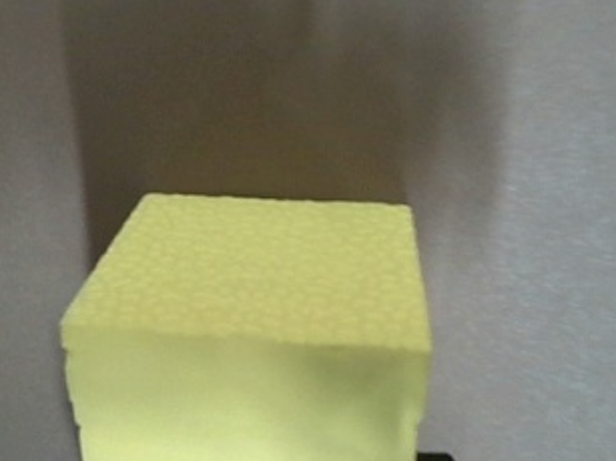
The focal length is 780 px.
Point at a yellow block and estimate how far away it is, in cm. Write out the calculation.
Position in the image: (247, 339)
Edge pixels: (73, 400), (415, 426)
Size in pixels = sqrt((415 - 73)^2 + (426 - 400)^2) = 343 px
Real size: about 5.5 cm
Depth = focal length * real size / size in pixels = 780 * 5.5 / 343 = 12.5 cm
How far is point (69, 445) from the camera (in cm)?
20.8
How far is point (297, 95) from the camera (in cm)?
16.1
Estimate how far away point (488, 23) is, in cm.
15.0
